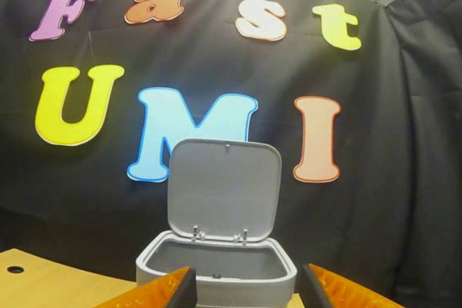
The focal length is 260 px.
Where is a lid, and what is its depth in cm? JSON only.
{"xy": [224, 171], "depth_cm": 42.9}
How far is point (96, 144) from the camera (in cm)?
64.1
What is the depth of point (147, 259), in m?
0.28
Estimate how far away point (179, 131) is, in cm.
67.5
